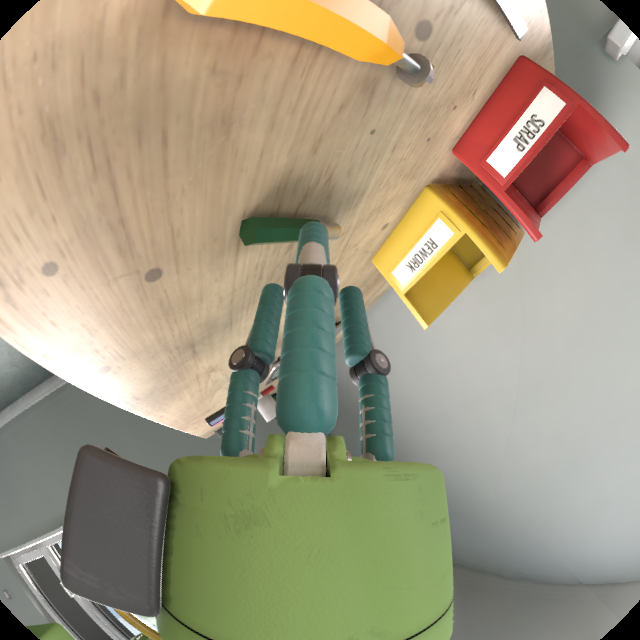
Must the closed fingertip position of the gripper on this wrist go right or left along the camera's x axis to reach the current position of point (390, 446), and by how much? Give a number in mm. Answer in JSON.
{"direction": "right", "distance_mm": 31}

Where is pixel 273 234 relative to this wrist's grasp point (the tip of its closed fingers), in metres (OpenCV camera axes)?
(-0.022, -0.032, 0.005)

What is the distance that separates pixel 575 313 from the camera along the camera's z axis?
0.33 m

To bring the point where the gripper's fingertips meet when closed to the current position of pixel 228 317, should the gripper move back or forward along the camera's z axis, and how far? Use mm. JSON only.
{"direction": "forward", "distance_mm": 90}

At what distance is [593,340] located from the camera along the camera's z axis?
1.016ft

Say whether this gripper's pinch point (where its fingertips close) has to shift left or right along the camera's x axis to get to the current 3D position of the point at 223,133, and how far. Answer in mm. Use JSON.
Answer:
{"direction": "left", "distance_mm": 34}

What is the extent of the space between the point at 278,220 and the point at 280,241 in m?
0.01

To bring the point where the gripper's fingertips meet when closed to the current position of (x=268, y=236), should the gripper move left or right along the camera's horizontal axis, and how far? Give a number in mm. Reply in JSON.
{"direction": "left", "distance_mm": 24}

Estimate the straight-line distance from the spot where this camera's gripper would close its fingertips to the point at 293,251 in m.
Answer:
0.08

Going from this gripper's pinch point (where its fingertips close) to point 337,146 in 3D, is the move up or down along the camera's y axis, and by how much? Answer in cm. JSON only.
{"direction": "up", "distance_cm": 8.2}

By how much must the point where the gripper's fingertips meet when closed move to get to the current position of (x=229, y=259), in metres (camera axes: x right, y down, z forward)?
(-0.054, -0.022, 0.022)

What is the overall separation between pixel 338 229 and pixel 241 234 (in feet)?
0.27

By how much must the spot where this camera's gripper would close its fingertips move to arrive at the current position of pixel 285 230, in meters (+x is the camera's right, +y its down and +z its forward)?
(-0.016, -0.036, 0.010)

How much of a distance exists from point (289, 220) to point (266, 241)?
24 mm

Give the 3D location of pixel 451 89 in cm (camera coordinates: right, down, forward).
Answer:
(9.5, -16.6, 11.3)

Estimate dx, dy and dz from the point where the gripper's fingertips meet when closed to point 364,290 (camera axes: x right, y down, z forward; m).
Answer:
(0.094, -0.043, 0.376)

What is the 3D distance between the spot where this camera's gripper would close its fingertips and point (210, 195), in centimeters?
6.9

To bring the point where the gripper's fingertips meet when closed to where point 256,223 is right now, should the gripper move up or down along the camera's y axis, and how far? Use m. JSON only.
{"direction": "up", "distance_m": 0.035}

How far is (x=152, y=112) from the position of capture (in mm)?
51

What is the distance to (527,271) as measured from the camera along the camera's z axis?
39.5 centimetres
